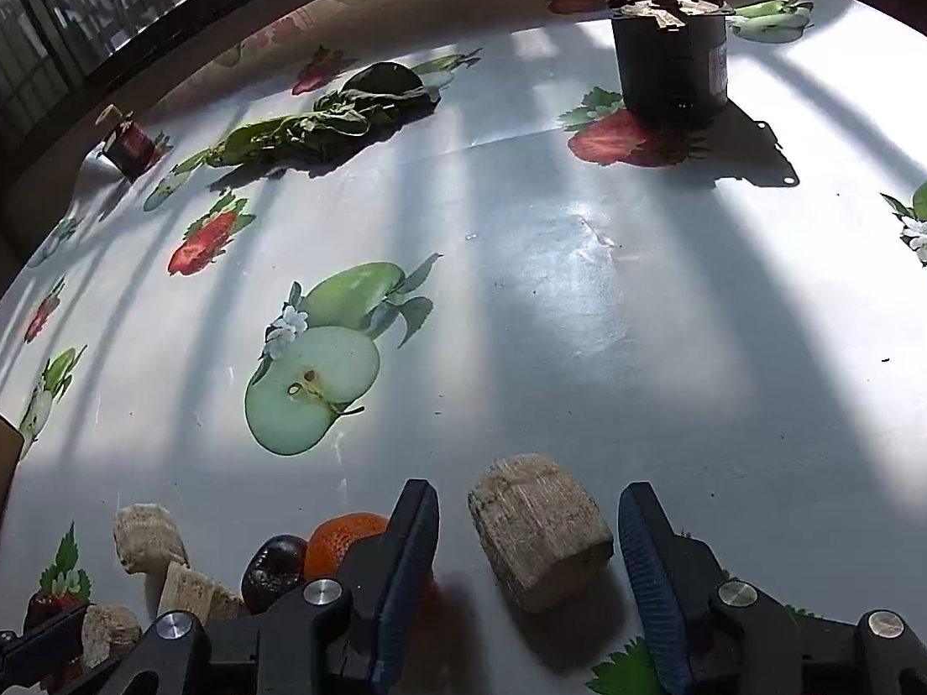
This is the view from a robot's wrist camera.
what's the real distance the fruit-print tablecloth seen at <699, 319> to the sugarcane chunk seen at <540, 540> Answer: Best guess: 9.0 centimetres.
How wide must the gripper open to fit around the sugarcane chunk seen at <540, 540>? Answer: Close to 2.7 centimetres.
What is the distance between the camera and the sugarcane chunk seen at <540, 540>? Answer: About 10.3 centimetres from the camera.
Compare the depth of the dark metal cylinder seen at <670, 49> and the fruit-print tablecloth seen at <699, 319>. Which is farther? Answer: The dark metal cylinder, it's more distant.
